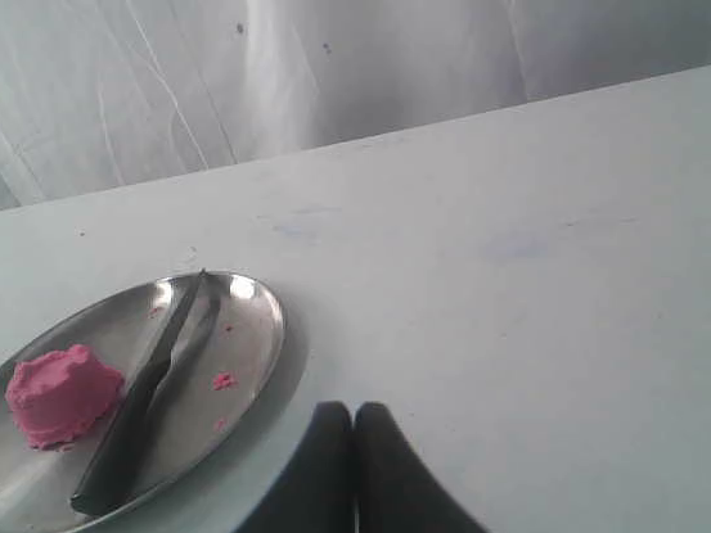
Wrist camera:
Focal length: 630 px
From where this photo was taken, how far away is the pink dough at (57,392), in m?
It's about 0.458m away.

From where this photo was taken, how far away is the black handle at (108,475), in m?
It's about 0.403m away.

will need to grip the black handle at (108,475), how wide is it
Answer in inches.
Roughly 1.0in.

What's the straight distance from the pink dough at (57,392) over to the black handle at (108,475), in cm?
roughly 9.0cm

